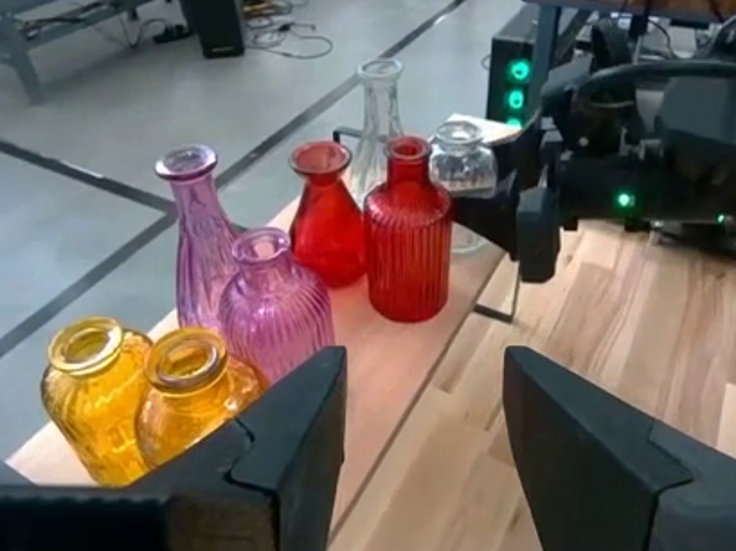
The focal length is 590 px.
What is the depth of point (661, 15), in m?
1.503
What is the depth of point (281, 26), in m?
3.817
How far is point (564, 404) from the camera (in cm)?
8.0
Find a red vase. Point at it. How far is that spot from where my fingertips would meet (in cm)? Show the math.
Where the fingertips would meet: at (433, 373), depth ≈ 11.0 cm
Red vase: at (405, 204), depth ≈ 36.9 cm
Ahead = object depth - fingertip depth = 36.9 - 11.0 = 25.9 cm
Right of the fingertips ≈ 0.6 cm
Down from the fingertips ≈ -6.1 cm
Total distance = sqrt(ahead^2 + right^2 + down^2) = sqrt(25.9^2 + 0.6^2 + (-6.1)^2) = 26.6 cm
